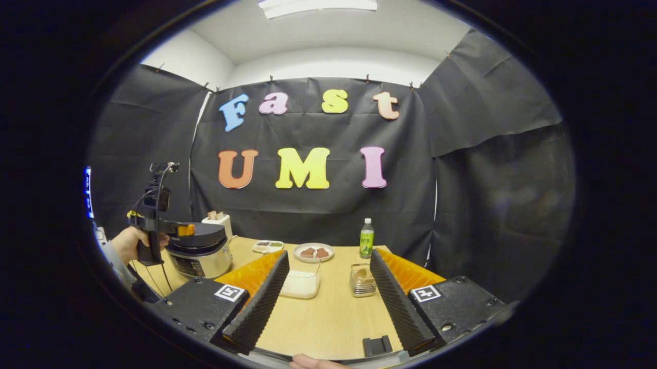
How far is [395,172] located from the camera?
1.013 meters

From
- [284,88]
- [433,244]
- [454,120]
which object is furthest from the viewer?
[284,88]

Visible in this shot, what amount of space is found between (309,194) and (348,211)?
0.902ft

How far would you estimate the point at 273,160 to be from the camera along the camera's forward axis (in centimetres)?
104.5

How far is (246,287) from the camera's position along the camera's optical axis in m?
0.074

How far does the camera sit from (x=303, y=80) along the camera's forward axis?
102.4 cm

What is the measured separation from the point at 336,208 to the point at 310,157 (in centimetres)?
41.3

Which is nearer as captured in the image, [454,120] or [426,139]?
[454,120]

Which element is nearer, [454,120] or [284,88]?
[454,120]

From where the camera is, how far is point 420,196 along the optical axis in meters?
0.970

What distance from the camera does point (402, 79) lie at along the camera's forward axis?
3.351ft

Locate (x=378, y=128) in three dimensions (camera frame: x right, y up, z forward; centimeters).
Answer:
(34.9, 46.8, 103.6)

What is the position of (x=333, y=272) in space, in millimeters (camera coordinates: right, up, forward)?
(25, -376, 568)

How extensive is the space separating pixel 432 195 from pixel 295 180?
926 mm

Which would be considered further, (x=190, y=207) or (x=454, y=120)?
(x=190, y=207)

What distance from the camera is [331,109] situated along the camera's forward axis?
1.040 metres

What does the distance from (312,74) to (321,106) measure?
16.53 inches

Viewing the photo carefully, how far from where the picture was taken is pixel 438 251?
2.803 feet

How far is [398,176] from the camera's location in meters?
1.009

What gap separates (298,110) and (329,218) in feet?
2.830

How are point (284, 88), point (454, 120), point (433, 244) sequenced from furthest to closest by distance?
point (284, 88) > point (433, 244) > point (454, 120)

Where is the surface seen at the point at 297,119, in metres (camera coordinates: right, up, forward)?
(-0.203, 0.540, 1.037)

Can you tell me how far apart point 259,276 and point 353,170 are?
38.62 inches
